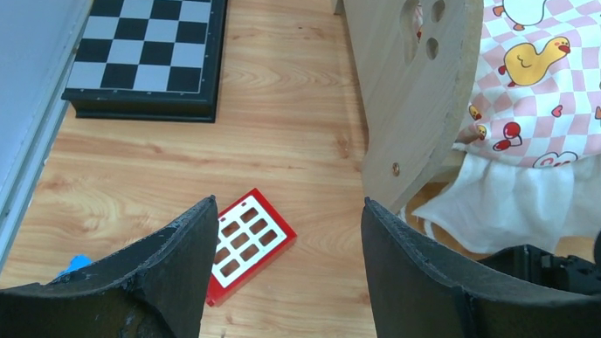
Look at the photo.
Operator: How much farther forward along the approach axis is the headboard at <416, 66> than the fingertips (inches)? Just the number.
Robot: 5.9
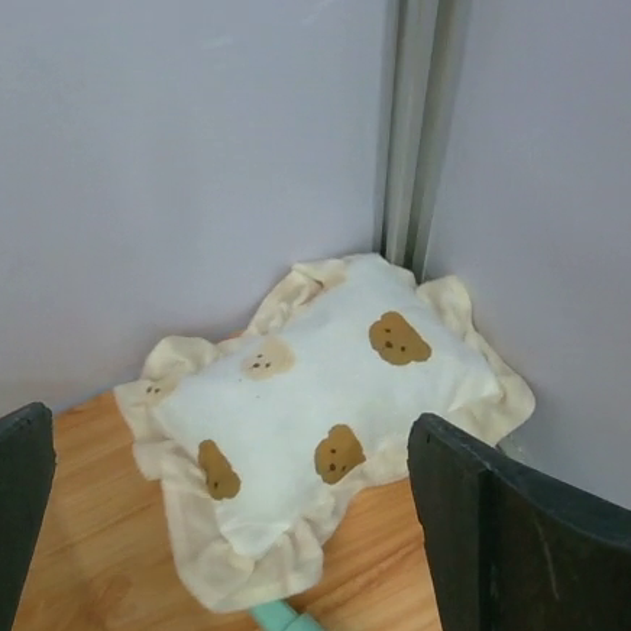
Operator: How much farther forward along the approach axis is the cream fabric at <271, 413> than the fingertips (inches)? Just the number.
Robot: 5.0
